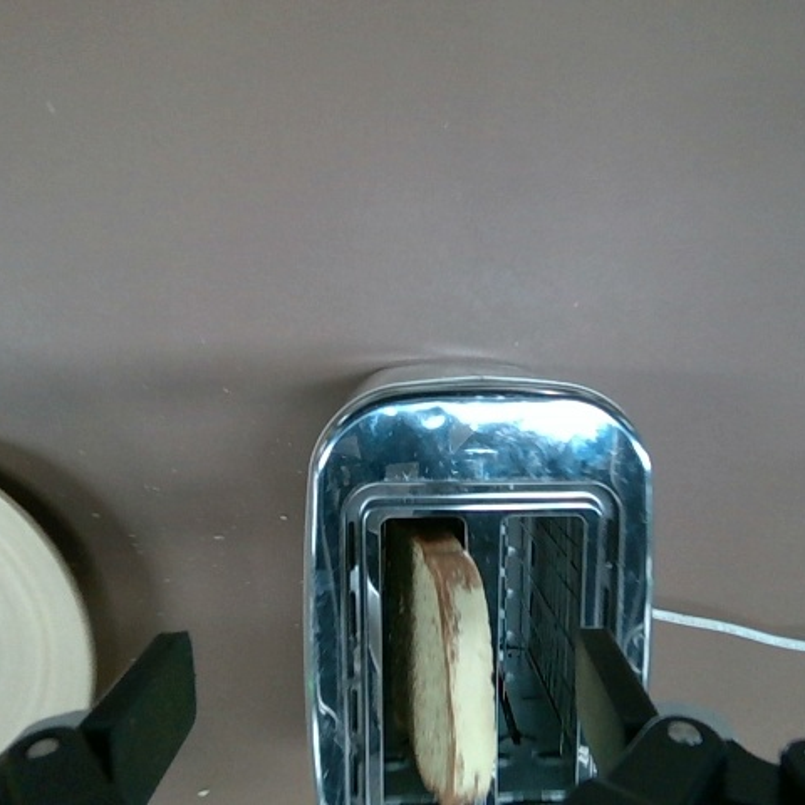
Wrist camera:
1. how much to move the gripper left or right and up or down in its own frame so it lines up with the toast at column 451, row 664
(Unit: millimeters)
right by 20 millimeters, then down by 47 millimeters
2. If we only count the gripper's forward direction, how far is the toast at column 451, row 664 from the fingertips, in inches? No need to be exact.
about 3 inches
